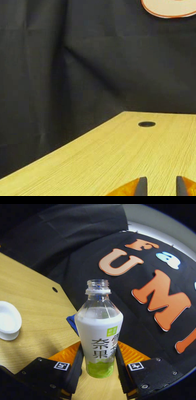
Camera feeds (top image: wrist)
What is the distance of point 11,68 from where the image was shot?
0.646 meters

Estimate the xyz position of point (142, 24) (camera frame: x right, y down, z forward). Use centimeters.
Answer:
(15.5, -31.0, 74.5)

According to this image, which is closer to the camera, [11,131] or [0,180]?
[0,180]

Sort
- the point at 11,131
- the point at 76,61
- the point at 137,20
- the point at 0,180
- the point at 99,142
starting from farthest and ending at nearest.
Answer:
the point at 76,61 → the point at 137,20 → the point at 11,131 → the point at 99,142 → the point at 0,180

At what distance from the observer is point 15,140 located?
0.651m

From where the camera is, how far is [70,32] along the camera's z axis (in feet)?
2.895

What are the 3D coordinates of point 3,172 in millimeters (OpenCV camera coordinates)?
(-320, 264, 613)

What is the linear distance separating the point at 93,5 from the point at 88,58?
254 mm

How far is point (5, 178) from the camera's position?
376 mm

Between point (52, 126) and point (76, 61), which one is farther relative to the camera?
point (76, 61)

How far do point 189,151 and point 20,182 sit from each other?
37.4cm

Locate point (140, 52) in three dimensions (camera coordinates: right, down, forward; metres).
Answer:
(0.154, -0.190, 0.772)

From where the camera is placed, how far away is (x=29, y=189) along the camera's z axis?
34.3cm

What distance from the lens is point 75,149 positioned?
1.705 ft

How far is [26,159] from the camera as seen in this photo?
2.205 feet

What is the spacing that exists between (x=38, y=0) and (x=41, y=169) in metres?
0.632

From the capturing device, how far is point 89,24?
844 millimetres

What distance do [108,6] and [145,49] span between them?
0.856 feet

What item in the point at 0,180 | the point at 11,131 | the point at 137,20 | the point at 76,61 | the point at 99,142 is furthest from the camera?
the point at 76,61

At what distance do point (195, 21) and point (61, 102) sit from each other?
1.974 feet

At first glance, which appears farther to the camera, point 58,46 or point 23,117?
point 58,46

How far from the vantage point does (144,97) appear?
2.653 ft

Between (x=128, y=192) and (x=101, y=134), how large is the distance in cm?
49.6
